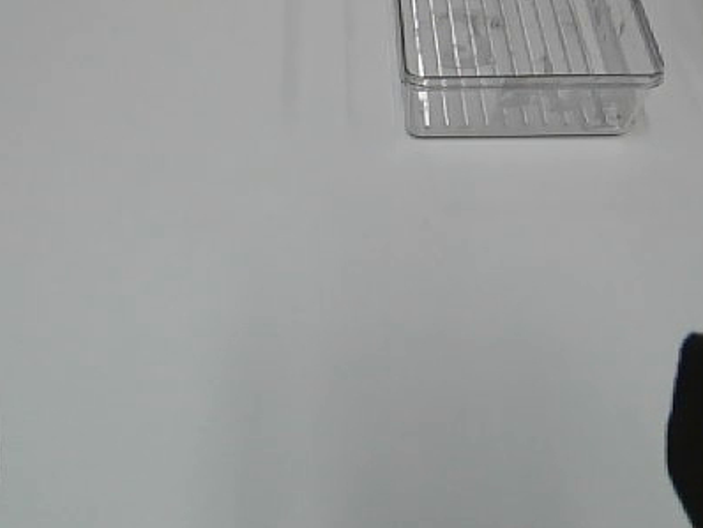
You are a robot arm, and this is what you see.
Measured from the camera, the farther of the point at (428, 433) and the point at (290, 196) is the point at (290, 196).
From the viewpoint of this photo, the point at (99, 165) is 46 centimetres away.
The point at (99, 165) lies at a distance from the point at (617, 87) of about 27 centimetres.
